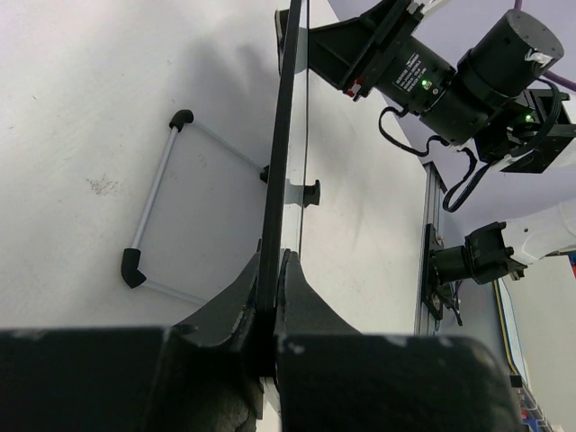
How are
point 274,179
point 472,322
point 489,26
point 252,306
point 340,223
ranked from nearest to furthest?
point 252,306 → point 274,179 → point 340,223 → point 489,26 → point 472,322

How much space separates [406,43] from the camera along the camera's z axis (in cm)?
31.3

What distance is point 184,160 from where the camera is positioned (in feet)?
0.95

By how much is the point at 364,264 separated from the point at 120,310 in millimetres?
329

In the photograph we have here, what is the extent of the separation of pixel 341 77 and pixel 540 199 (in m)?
0.73

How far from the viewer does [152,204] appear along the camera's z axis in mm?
257

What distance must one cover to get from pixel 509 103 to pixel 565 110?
78mm

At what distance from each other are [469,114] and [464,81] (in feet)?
0.10

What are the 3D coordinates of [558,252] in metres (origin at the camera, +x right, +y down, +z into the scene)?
(0.812, 0.096, 1.042)

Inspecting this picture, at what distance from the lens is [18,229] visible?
0.19 m

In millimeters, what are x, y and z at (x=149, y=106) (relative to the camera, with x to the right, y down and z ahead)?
(-108, -90, 279)

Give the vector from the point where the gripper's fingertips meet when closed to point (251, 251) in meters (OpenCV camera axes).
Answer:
(-0.026, 0.011, 0.171)

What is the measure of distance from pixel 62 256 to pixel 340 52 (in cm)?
28.7

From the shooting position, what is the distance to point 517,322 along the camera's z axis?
1.06 metres

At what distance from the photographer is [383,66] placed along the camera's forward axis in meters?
0.32

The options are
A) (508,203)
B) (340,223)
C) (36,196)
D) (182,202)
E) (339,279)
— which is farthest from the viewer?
(508,203)

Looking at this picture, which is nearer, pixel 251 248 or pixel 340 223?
pixel 251 248

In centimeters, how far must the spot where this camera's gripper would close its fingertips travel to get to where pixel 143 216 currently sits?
13.8

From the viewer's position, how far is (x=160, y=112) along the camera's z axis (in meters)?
0.28

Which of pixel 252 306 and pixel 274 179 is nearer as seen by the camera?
pixel 252 306

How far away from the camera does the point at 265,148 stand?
14.84 inches

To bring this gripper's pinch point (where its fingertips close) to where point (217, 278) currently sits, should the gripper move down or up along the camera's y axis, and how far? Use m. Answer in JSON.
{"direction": "down", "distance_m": 0.029}

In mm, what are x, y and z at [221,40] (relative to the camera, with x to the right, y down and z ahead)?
(-68, -191, 374)

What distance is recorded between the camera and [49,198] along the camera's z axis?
206 mm

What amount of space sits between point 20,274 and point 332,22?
0.64 m

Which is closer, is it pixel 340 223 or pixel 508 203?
pixel 340 223

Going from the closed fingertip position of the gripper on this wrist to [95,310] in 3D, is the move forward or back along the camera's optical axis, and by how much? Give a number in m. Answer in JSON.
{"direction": "forward", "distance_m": 0.058}
